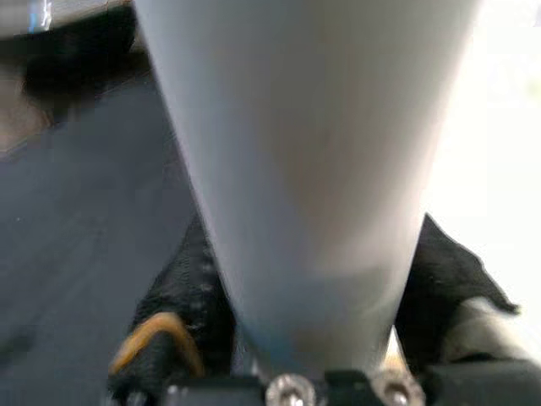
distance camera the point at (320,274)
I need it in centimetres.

6.0 cm

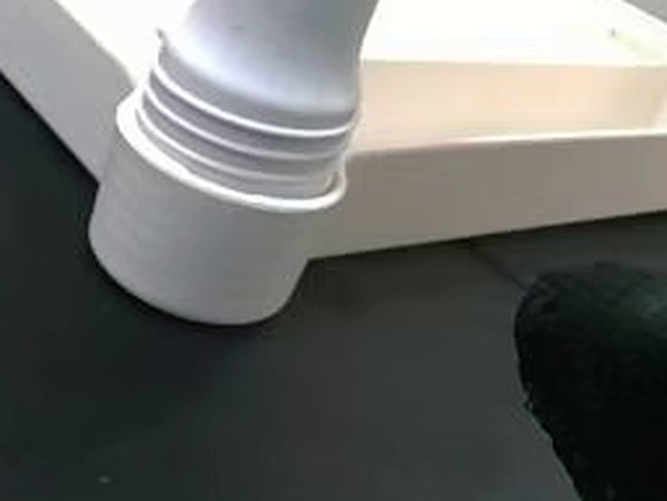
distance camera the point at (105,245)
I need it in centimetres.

22.7 cm

